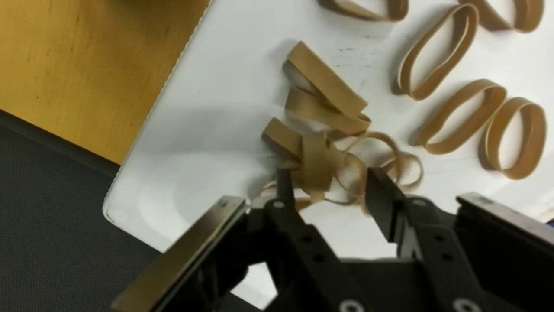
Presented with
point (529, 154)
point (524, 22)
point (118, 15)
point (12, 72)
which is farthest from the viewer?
point (12, 72)

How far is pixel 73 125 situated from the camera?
0.421 metres

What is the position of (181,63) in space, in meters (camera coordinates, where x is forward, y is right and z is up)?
(0.203, -0.061, 0.059)

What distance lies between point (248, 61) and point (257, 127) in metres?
0.044

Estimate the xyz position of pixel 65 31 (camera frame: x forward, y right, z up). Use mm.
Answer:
(365, -243, 143)

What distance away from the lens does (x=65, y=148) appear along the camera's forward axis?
0.434m

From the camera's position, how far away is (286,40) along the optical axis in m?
0.190

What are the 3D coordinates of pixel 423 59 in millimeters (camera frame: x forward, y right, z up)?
(186, 87, 57)

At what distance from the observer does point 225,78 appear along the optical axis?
0.204 m

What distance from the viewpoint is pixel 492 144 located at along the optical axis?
0.662 ft

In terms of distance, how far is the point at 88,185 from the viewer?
16.16 inches

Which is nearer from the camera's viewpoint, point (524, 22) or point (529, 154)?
point (524, 22)

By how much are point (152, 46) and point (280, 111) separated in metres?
0.234

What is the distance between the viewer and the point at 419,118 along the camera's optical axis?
204 mm

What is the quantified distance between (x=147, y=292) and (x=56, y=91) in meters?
0.422

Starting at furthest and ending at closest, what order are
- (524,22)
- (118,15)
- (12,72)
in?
(12,72) > (118,15) > (524,22)

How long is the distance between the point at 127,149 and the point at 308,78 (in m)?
0.332

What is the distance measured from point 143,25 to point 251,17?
8.94 inches

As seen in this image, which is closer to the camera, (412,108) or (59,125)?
(412,108)

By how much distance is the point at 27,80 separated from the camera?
398 mm

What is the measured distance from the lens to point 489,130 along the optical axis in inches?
7.87

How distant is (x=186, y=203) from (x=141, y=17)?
0.229 metres

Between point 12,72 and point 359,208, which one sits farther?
point 12,72
